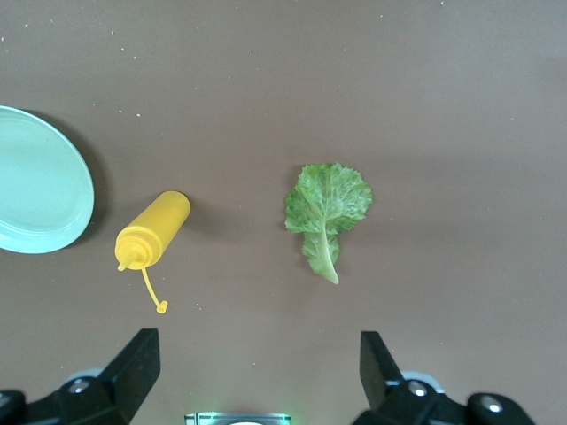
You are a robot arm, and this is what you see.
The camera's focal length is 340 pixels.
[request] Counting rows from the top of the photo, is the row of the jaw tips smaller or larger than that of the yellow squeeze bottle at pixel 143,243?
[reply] larger
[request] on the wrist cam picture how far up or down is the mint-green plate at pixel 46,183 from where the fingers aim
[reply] up 0.07 metres
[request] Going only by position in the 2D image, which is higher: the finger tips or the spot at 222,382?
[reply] the finger tips
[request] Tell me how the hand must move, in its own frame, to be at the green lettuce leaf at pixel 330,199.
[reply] right 0.07 metres, then up 0.04 metres, then forward 0.31 metres
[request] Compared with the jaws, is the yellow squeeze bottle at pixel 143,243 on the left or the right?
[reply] left
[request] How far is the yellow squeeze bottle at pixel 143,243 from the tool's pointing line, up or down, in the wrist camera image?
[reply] up 0.01 metres
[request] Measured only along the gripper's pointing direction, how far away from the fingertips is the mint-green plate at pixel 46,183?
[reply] 0.31 metres
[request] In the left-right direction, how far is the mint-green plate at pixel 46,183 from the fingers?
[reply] left 0.31 metres
